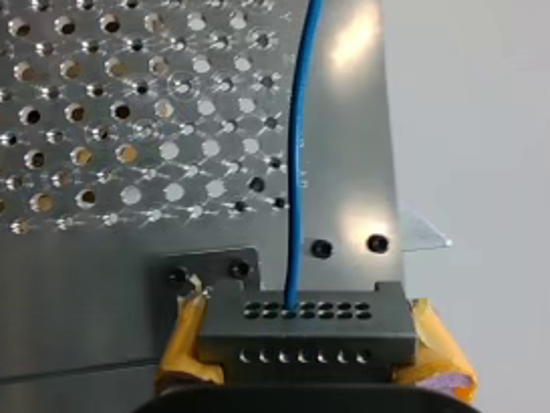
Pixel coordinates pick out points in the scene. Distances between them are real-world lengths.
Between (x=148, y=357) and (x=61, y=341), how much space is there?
0.040m

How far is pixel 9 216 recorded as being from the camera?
283 millimetres

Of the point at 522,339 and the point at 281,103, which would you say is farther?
the point at 522,339

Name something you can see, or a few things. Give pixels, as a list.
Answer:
- connector (303, 329)

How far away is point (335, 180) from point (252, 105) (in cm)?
5.5

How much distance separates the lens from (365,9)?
0.309 m

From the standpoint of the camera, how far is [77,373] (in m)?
0.285

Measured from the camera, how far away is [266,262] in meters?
0.299

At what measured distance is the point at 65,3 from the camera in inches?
11.39

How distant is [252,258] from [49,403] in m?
0.115

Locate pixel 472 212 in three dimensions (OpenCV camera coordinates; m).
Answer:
(0.112, 0.003, 0.341)

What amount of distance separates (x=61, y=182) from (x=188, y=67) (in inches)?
3.16

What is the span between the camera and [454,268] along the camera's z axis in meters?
0.337

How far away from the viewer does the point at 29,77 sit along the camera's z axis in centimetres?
28.6

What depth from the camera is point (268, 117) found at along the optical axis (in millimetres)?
300

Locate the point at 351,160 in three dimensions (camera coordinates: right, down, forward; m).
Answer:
(0.039, -0.023, 0.306)

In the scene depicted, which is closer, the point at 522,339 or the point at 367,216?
the point at 367,216

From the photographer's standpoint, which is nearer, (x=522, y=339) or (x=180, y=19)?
(x=180, y=19)
